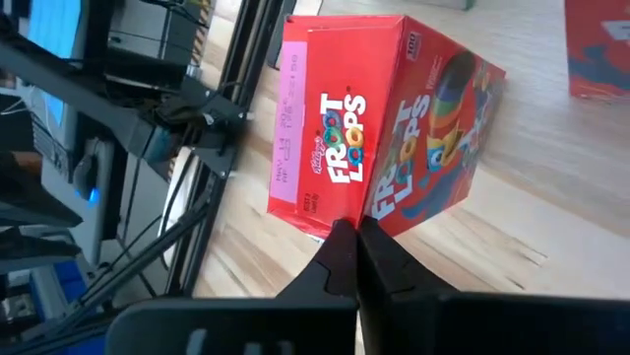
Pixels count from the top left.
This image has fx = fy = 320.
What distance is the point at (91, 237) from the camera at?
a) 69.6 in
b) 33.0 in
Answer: b)
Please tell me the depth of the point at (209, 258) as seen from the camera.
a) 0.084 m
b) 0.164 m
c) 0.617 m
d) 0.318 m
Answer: c)
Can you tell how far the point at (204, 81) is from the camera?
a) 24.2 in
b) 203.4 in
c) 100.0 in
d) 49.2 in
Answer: a)
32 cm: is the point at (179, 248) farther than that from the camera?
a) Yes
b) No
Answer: a)
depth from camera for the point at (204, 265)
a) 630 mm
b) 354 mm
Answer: a)
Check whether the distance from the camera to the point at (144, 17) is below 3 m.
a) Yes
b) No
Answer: a)
